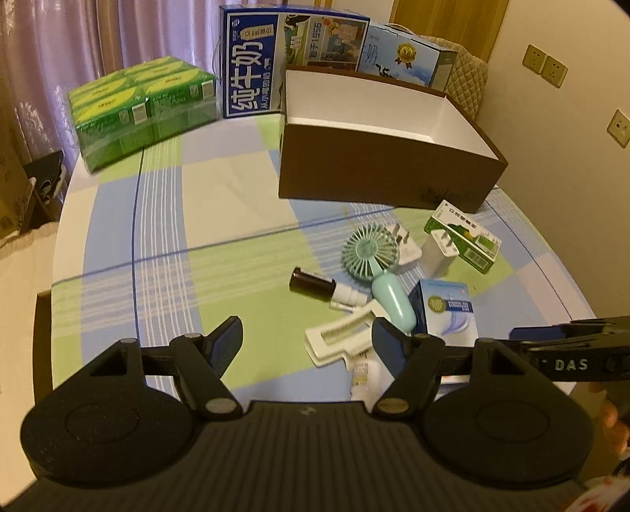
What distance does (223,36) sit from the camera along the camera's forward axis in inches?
15.13

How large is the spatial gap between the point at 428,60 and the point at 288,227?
0.47 meters

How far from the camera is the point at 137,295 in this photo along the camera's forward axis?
0.29 metres

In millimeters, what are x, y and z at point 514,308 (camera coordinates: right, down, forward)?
(294, 82, 339)

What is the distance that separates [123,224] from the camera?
340mm

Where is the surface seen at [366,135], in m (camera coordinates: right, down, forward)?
(0.069, -0.138, 0.328)

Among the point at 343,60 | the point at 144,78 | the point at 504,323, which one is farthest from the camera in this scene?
the point at 343,60

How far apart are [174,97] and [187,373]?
0.49 m

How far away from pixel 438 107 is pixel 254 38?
396mm

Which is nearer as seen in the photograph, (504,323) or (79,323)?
(79,323)

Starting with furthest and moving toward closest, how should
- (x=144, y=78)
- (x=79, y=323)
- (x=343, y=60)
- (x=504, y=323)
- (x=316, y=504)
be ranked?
1. (x=343, y=60)
2. (x=144, y=78)
3. (x=504, y=323)
4. (x=79, y=323)
5. (x=316, y=504)

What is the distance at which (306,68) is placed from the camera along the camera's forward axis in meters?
0.46

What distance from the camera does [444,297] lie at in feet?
0.95

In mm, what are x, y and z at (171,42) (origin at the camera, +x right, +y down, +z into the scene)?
(-645, -981, 1014)

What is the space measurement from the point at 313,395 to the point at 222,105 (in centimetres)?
53.8

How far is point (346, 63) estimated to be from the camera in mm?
508

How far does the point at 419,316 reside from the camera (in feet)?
0.95

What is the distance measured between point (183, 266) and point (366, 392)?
0.24 metres

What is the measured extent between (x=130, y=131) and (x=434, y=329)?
514mm

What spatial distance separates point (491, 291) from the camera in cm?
35.4

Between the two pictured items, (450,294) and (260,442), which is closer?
(260,442)

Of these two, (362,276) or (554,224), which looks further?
(554,224)

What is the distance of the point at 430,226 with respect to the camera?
1.297 feet
